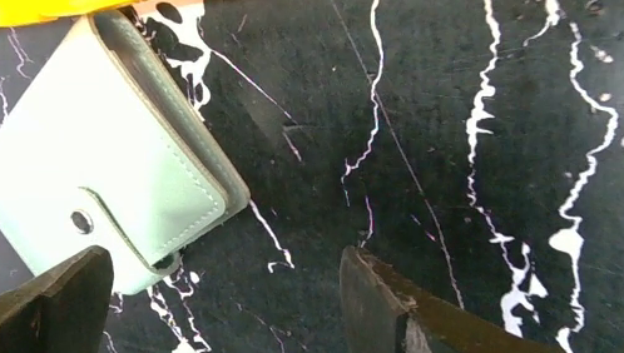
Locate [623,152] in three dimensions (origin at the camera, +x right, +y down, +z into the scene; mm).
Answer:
(69, -5, 129)

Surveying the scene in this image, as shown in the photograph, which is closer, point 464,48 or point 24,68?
point 464,48

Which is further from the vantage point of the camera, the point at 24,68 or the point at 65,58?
the point at 24,68

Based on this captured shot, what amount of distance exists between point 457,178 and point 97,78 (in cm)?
10.6

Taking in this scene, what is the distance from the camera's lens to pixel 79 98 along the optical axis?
16.2 cm

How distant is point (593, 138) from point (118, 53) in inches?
5.03

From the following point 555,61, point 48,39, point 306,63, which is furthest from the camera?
point 48,39

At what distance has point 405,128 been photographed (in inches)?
5.79

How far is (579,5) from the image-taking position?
0.123m

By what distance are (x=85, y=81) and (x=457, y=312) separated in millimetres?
123

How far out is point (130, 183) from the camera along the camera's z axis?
0.167m

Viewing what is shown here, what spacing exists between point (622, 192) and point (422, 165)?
4.5cm

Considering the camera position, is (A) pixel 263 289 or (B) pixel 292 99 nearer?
(B) pixel 292 99

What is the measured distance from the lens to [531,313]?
0.152 m

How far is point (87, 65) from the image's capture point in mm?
156

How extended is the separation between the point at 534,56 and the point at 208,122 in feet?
0.305

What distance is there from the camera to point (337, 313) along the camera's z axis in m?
0.178

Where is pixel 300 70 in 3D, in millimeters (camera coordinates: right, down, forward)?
(-4, -29, 153)

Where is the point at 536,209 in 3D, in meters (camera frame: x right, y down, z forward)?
(0.055, 0.008, 0.141)

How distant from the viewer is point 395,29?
13.9 cm

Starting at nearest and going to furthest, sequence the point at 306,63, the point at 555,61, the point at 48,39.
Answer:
the point at 555,61 → the point at 306,63 → the point at 48,39

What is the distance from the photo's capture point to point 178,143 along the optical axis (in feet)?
0.517

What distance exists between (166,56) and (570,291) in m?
0.132
